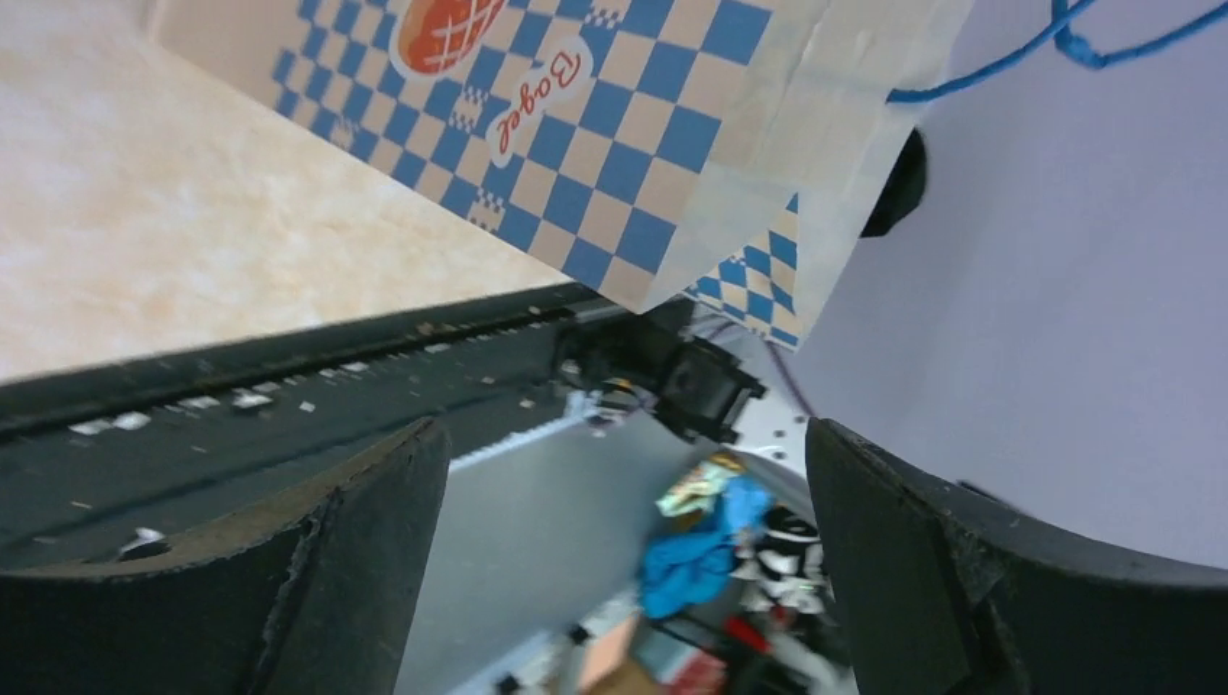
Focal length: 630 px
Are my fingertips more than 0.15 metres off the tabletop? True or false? true
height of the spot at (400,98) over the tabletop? about 0.169 metres
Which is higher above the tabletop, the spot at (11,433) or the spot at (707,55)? the spot at (707,55)
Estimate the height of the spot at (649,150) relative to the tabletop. about 0.265 metres
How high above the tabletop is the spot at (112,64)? about 0.000 metres
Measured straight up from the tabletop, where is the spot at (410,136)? about 0.181 metres
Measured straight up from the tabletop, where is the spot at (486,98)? about 0.206 metres
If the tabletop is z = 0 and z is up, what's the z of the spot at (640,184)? about 0.266 metres
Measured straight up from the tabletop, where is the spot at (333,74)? about 0.130 metres
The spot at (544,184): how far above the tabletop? about 0.239 metres
